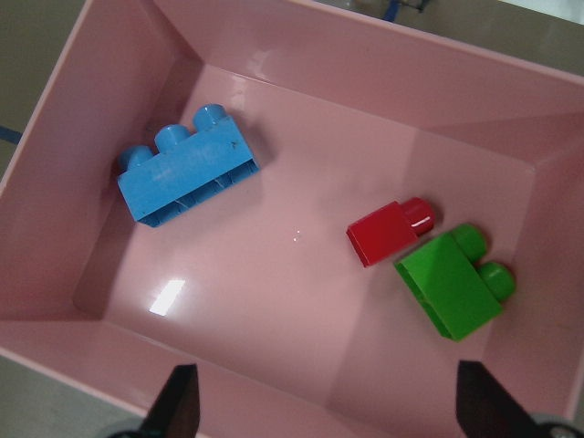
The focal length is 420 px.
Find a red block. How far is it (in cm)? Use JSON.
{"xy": [390, 228], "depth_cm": 32.1}
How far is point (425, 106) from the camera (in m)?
0.308
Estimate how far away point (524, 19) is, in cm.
35.1
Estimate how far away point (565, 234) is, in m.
0.277
